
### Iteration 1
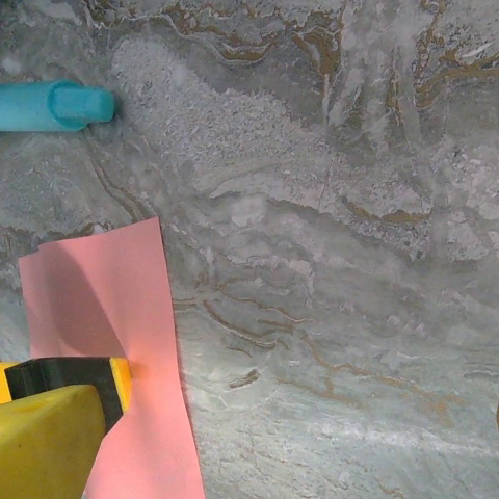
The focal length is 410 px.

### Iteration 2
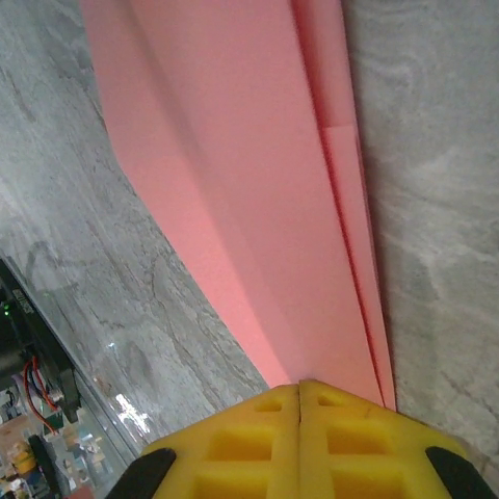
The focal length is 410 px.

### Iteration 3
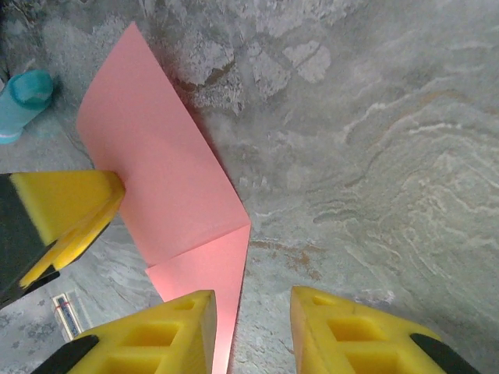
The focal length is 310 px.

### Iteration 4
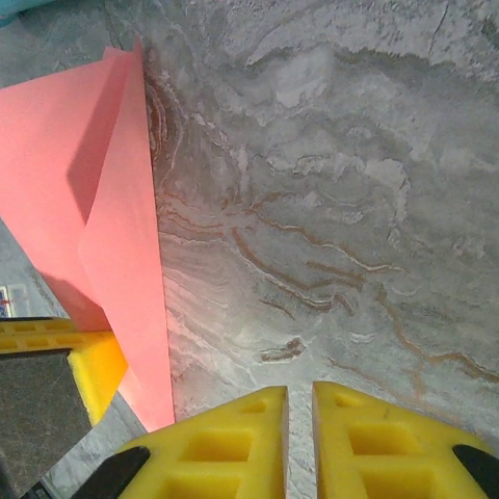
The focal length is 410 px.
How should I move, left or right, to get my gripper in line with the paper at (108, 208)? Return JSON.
{"result": "left"}
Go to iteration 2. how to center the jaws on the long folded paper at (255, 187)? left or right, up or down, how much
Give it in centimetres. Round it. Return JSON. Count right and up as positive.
{"right_cm": -1, "up_cm": 5}
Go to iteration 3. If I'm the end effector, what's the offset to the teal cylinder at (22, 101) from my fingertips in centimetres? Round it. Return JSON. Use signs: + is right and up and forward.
{"right_cm": -19, "up_cm": 3, "forward_cm": 19}
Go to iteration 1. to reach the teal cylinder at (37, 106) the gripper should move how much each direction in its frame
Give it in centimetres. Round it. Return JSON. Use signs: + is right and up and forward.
{"right_cm": -17, "up_cm": 5, "forward_cm": 20}
